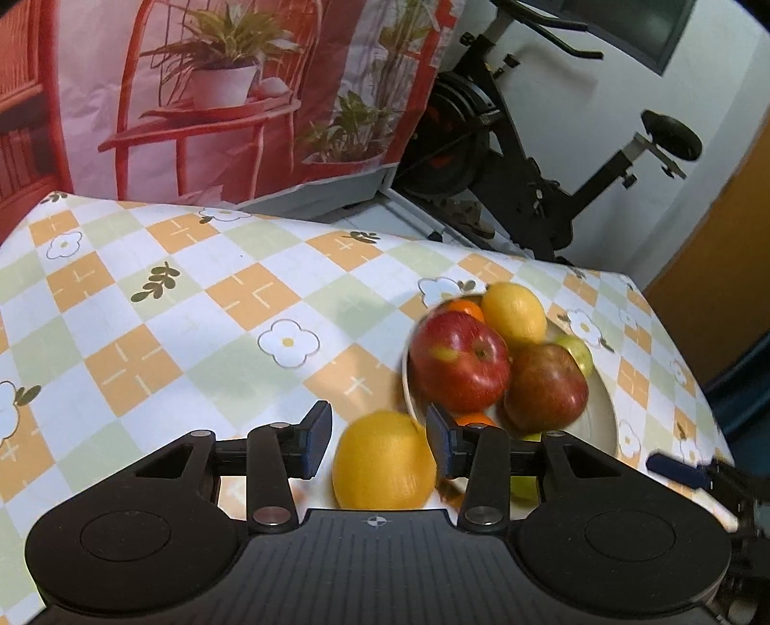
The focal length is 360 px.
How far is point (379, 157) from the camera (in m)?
1.06
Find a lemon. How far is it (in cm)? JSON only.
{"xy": [383, 467], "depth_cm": 15.2}
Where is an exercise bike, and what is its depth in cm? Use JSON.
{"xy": [450, 157], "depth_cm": 114.9}
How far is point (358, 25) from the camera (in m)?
0.62
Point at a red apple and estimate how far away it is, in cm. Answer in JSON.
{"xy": [461, 365], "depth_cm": 20.5}
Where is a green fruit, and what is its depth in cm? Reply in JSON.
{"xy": [522, 487], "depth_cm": 18.1}
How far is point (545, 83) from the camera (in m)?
1.02
